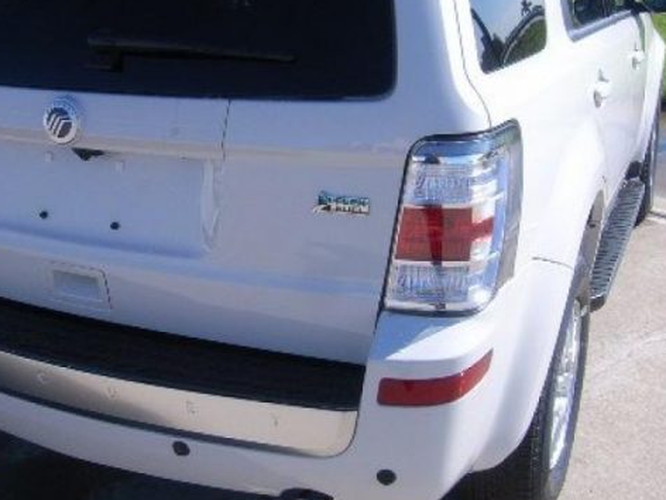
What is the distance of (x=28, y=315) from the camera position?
256 cm

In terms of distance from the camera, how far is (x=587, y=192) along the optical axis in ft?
9.77

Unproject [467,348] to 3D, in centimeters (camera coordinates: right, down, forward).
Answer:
(30, 22, 215)

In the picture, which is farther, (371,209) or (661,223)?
(661,223)

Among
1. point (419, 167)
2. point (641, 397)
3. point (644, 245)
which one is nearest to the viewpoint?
point (419, 167)

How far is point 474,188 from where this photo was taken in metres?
2.12

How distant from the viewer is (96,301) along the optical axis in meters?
2.47

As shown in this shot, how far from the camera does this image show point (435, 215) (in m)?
2.12

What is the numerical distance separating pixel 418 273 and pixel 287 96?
0.50m

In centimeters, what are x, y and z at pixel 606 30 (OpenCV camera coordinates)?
(106, -86, 374)

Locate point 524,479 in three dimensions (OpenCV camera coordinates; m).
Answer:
(0.54, 0.65, 2.80)

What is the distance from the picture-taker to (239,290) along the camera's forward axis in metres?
2.28

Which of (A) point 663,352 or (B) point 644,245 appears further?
(B) point 644,245

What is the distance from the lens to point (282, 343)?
231 cm

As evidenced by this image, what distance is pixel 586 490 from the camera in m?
3.21

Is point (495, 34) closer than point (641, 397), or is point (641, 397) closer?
point (495, 34)

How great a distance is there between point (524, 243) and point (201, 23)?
3.17 ft

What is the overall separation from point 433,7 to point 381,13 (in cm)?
12

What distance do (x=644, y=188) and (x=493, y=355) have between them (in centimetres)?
348

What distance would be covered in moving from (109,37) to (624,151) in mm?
2576

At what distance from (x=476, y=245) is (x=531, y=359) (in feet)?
1.53

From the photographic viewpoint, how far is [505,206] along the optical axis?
7.29ft

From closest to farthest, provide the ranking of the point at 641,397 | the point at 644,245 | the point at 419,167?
the point at 419,167 → the point at 641,397 → the point at 644,245
